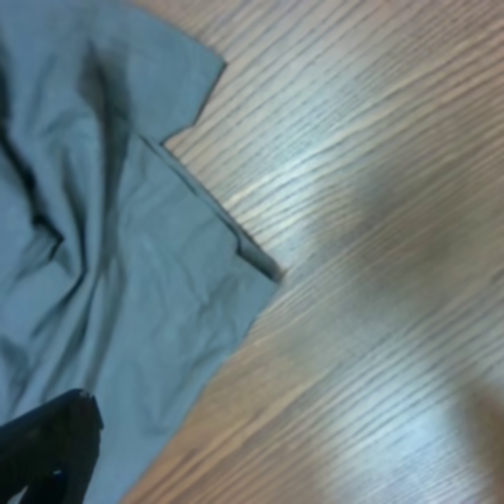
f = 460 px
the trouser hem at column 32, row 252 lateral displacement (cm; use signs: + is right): -21.1
